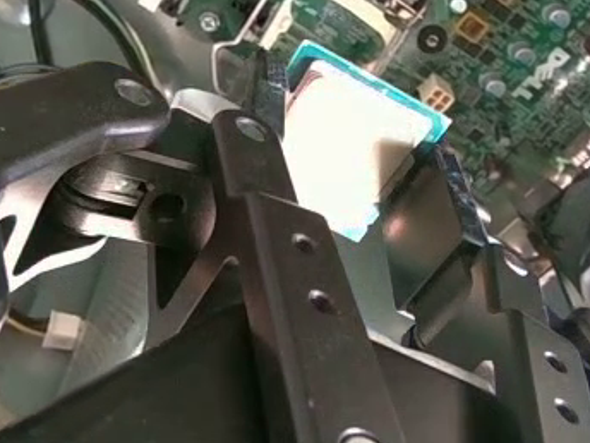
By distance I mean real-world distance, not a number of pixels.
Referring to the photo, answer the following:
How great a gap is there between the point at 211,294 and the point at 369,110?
0.066 meters

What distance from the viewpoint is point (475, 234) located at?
0.425 feet

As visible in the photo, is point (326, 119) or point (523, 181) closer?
point (326, 119)

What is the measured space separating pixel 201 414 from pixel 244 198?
3.3 cm

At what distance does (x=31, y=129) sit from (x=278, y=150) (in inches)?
1.58

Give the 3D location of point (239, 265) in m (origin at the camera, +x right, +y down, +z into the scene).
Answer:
(-0.007, 0.006, 0.089)

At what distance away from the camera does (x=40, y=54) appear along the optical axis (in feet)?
0.917

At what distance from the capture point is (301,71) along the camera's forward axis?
0.466 ft

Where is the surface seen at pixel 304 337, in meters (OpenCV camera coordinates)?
(0.001, 0.013, 0.076)

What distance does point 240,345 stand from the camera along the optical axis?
8.0 cm

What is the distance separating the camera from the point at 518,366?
0.309ft

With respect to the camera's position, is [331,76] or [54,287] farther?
[54,287]

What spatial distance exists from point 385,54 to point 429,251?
145 mm

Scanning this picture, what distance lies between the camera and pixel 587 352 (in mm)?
117

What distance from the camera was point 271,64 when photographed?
143mm

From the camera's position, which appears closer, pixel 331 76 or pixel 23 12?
pixel 331 76

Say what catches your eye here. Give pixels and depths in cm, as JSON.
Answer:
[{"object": "cpu", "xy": [357, 138], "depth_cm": 14.9}]

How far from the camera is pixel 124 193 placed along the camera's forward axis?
0.352ft
